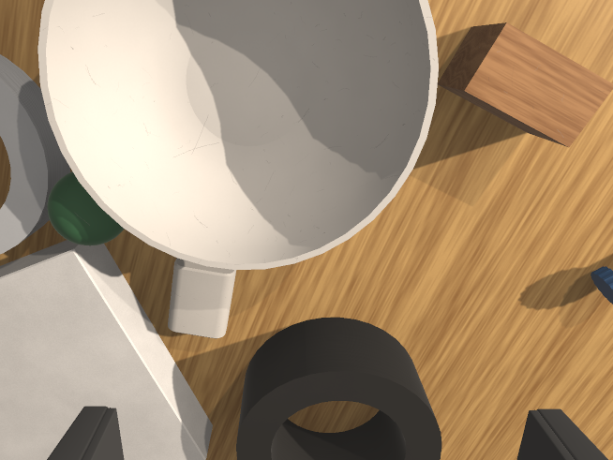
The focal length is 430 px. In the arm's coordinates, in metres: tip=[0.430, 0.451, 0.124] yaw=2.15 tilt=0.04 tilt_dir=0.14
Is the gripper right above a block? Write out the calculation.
Block: at (525, 82)
Spot straight below the gripper: (303, 252)
Error right in the image ≈ 0.093 m
Error up in the image ≈ 0.072 m
Image right, in the arm's axes = (cos(yaw), sin(yaw)) = (cos(2.15), sin(2.15)) = (-0.547, 0.837)
Image up, in the arm's axes = (-sin(yaw), cos(yaw)) = (-0.837, -0.547)
Move = error right · image right + error up · image up = 0.093 · (-0.547, 0.837) + 0.072 · (-0.837, -0.547) = (-0.111, 0.038) m
Goal = tip + move = (0.430, 0.451) + (-0.111, 0.038) = (0.319, 0.489) m
Distance to move = √((-0.111)² + 0.038²) = 0.117 m
Lined up (within 0.02 m)? 0.117 ≥ 0.02, so no
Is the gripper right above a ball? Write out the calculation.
Ball: at (79, 215)
Spot straight below the gripper: (303, 252)
Error right in the image ≈ -0.106 m
Error up in the image ≈ 0.012 m
Image right, in the arm's axes = (cos(yaw), sin(yaw)) = (cos(2.15), sin(2.15)) = (-0.547, 0.837)
Image up, in the arm's axes = (-sin(yaw), cos(yaw)) = (-0.837, -0.547)
Move = error right · image right + error up · image up = -0.106 · (-0.547, 0.837) + 0.012 · (-0.837, -0.547) = (0.048, -0.095) m
Goal = tip + move = (0.430, 0.451) + (0.048, -0.095) = (0.478, 0.356) m
Distance to move = √(0.048² + (-0.095)²) = 0.106 m
Lined up (within 0.02 m)? 0.106 ≥ 0.02, so no
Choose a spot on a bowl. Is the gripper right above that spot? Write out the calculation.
Bowl: at (239, 99)
Spot straight below the gripper: (303, 252)
Error right in the image ≈ -0.032 m
Error up in the image ≈ 0.061 m
Image right, in the arm's axes = (cos(yaw), sin(yaw)) = (cos(2.15), sin(2.15)) = (-0.547, 0.837)
Image up, in the arm's axes = (-sin(yaw), cos(yaw)) = (-0.837, -0.547)
Move = error right · image right + error up · image up = -0.032 · (-0.547, 0.837) + 0.061 · (-0.837, -0.547) = (-0.034, -0.060) m
Goal = tip + move = (0.430, 0.451) + (-0.034, -0.060) = (0.396, 0.391) m
Distance to move = √((-0.034)² + (-0.060)²) = 0.069 m
Lined up (within 0.02 m)? 0.069 ≥ 0.02, so no
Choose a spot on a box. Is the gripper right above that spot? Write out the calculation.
Box: at (56, 364)
Spot straight below the gripper: (303, 252)
Error right in the image ≈ -0.140 m
Error up in the image ≈ -0.086 m
Image right, in the arm's axes = (cos(yaw), sin(yaw)) = (cos(2.15), sin(2.15)) = (-0.547, 0.837)
Image up, in the arm's axes = (-sin(yaw), cos(yaw)) = (-0.837, -0.547)
Move = error right · image right + error up · image up = -0.140 · (-0.547, 0.837) + (-0.086) · (-0.837, -0.547) = (0.149, -0.070) m
Goal = tip + move = (0.430, 0.451) + (0.149, -0.070) = (0.579, 0.381) m
Distance to move = √(0.149² + (-0.070)²) = 0.165 m
Lined up (within 0.02 m)? 0.165 ≥ 0.02, so no
